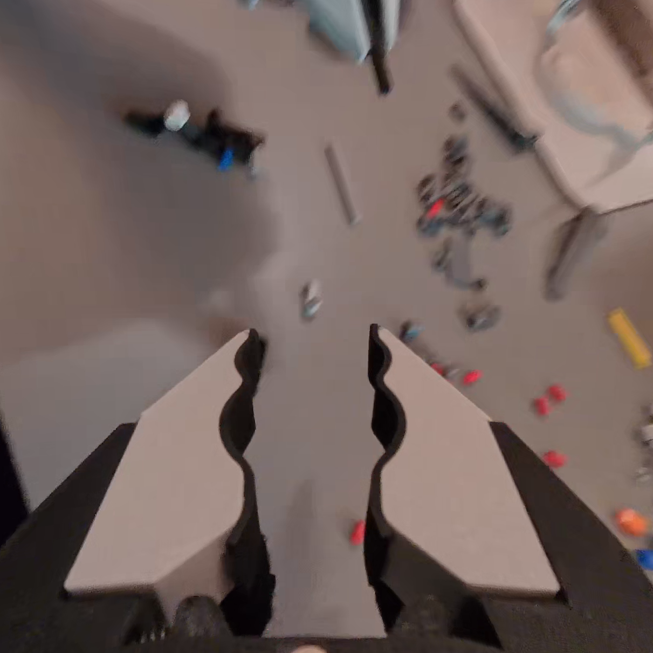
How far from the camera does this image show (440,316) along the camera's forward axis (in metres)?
0.260

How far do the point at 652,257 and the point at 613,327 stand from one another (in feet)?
0.308

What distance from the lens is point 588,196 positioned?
1.173ft

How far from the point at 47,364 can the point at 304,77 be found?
237 millimetres

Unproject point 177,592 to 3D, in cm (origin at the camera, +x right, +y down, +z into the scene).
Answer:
(-2.2, 3.9, 5.9)

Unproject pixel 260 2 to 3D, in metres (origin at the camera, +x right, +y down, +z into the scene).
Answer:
(-0.045, -0.212, 0.313)

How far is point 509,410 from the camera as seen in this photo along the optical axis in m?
0.250

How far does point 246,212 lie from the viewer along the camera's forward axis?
0.242 meters

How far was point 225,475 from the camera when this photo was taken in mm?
76

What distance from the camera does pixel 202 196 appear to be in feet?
0.775

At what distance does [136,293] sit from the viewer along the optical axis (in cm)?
20.1

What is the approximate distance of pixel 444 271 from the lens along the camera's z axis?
0.276 metres

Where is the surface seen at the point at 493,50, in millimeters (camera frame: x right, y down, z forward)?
(135, -222, 388)

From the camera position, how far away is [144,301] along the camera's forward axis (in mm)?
201
